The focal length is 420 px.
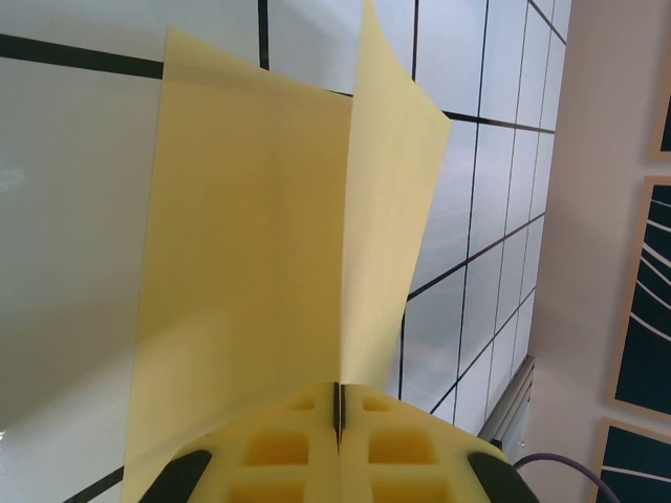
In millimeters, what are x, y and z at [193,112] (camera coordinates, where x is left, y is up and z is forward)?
(37, 37, 108)

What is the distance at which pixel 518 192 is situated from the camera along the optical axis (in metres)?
0.40

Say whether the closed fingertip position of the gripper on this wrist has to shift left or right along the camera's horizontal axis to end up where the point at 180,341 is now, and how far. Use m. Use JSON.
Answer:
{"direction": "left", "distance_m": 0.044}

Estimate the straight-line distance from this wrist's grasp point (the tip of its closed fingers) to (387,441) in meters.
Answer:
0.02

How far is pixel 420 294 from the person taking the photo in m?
0.25

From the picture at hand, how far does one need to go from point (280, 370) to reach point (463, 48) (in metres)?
0.21

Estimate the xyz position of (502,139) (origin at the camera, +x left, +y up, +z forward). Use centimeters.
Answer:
(-13.7, 9.2, 33.4)

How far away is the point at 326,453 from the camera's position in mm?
63

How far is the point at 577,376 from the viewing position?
60.8cm

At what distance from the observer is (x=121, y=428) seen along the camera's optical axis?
4.14 inches

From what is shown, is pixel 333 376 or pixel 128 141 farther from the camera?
pixel 333 376

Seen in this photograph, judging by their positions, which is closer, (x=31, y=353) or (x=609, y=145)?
(x=31, y=353)

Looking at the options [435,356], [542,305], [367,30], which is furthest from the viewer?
[542,305]

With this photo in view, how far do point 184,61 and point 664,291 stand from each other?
2.080 feet

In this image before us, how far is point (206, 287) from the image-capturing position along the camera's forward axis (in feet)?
0.39

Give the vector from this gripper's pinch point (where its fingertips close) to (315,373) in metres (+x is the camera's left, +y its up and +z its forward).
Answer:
(0.009, -0.015, 0.076)

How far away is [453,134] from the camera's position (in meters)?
0.25

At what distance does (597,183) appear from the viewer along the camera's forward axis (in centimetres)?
54.2

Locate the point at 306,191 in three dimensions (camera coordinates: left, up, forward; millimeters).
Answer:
(10, 23, 149)

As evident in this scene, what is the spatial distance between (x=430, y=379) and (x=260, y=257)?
0.19m

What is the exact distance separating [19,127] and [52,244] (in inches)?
0.93

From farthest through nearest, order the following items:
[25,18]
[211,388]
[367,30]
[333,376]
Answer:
[333,376]
[367,30]
[211,388]
[25,18]

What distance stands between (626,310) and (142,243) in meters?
0.64

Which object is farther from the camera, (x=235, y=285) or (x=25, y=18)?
(x=235, y=285)

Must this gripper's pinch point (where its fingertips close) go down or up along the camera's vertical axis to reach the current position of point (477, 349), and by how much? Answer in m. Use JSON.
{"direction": "down", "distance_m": 0.050}

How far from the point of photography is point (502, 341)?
443 millimetres
